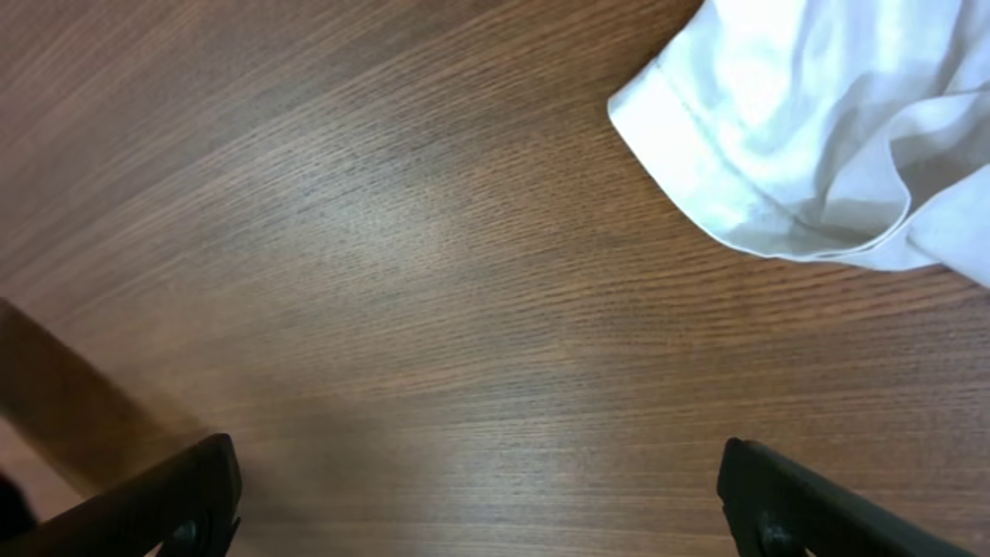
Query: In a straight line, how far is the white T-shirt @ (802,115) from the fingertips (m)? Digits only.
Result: 0.145
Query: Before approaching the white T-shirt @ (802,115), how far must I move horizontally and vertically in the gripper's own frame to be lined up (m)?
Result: right by 0.098; up by 0.052
